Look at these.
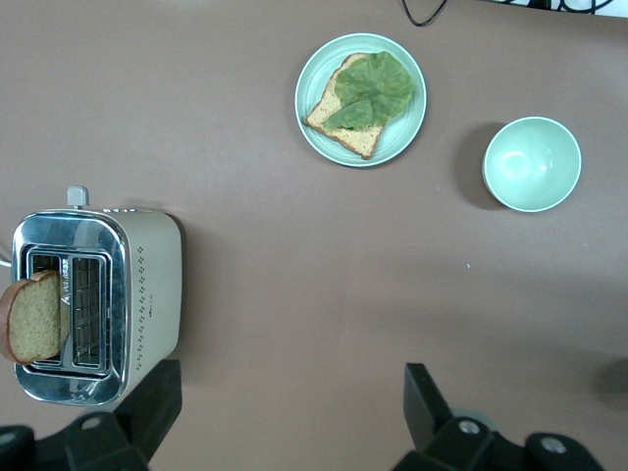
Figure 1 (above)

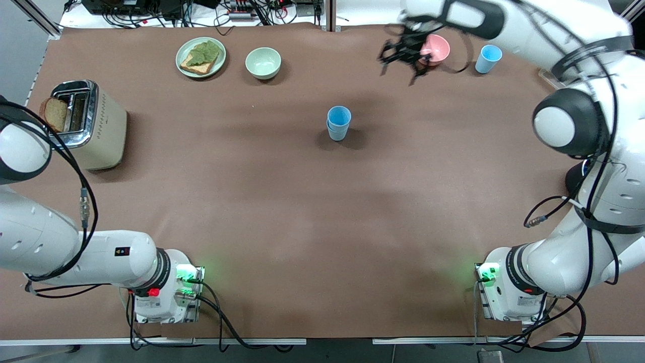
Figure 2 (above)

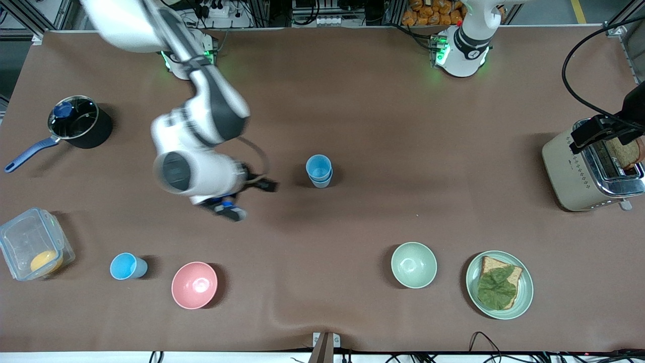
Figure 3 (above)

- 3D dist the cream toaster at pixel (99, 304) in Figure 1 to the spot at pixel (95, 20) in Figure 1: 0.468 m
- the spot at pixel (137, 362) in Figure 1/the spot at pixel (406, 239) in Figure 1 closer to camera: The spot at pixel (137, 362) in Figure 1
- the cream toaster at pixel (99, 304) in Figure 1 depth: 0.487 m
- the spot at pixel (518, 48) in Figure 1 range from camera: 0.578 m
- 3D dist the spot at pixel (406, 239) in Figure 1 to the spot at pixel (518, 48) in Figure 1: 0.339 m
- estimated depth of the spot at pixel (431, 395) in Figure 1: 0.124 m
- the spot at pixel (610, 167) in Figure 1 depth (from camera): 0.583 m
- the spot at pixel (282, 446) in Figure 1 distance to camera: 0.655 m
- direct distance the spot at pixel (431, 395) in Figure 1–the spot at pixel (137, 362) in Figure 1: 0.489 m
